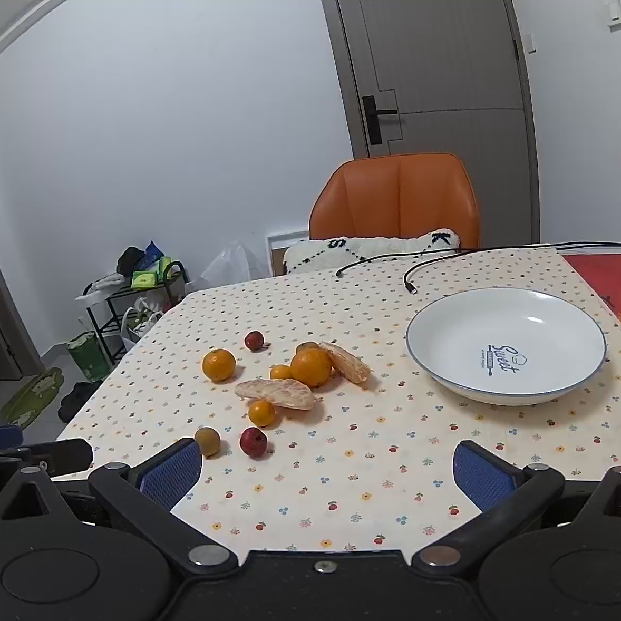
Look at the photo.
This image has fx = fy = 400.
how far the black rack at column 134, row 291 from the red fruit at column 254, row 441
192.7 cm
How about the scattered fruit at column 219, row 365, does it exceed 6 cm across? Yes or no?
No
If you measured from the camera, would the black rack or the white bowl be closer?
The white bowl
